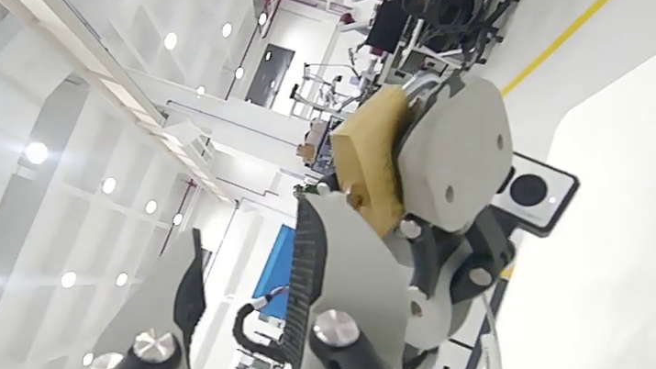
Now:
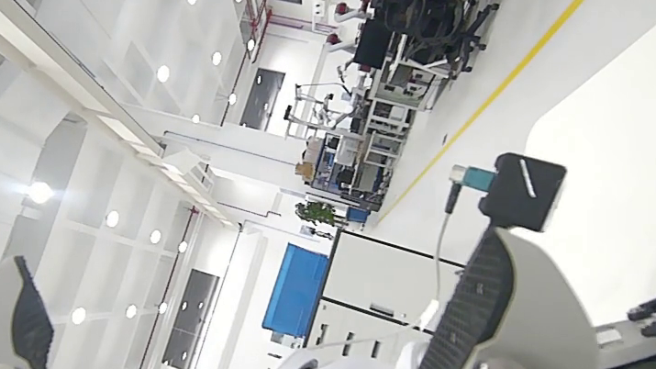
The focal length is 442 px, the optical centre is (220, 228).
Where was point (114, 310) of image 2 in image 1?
[104, 277]
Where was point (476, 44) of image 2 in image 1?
[493, 36]
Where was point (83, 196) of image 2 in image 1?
[81, 160]
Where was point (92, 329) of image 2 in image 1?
[81, 294]
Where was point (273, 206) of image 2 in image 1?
[272, 185]
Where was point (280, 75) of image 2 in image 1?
[289, 53]
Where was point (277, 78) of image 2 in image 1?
[286, 55]
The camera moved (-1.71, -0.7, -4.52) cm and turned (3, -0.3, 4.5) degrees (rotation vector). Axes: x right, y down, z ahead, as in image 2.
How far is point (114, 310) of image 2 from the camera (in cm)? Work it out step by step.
Same point in image 1: (104, 277)
Lens distortion: small
Without the rotation = (104, 277) rotated by (-3, 0.3, -4.5) degrees = (111, 309)
Parallax in x = 111 - 114 = -3 px, too small to triangulate
Estimated depth: about 668.5 cm
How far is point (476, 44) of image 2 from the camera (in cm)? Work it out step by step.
Same point in image 1: (493, 36)
Lens distortion: small
Without the rotation = (493, 36) rotated by (-3, 0.3, -4.5) degrees = (475, 42)
Parallax in y = 42 - 44 = -2 px, too small to triangulate
Estimated depth: about 429.0 cm
